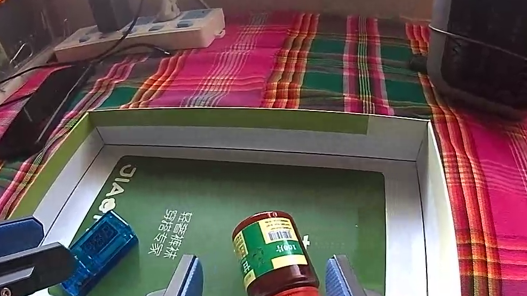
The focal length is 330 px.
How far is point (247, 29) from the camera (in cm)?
38.4
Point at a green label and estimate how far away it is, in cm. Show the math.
Pixel: (272, 249)
Edge pixels: (239, 260), (297, 236)
Size in pixels = sqrt((297 - 239)^2 + (260 - 236)^2) = 63 px
Real size: about 2.7 cm
Distance from the camera = focal length * real size / size in pixels = 330 * 2.7 / 63 = 14.1 cm
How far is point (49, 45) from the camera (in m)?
0.50
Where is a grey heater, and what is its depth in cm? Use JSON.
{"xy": [498, 31], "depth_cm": 18.4}
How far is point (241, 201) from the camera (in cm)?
19.4
